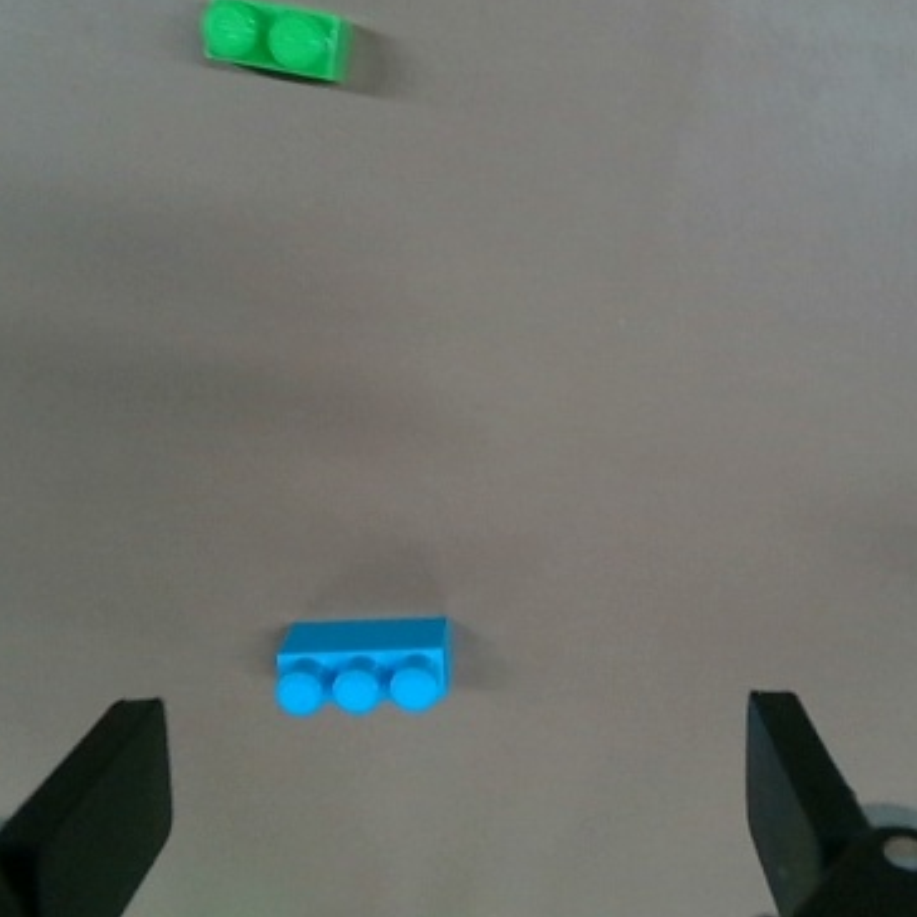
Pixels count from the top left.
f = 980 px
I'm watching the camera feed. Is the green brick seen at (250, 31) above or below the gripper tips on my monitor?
above
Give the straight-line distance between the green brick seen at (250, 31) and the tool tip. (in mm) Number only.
382
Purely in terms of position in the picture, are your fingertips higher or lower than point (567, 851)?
higher
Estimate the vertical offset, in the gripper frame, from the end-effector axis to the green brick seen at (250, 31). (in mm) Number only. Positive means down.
-183
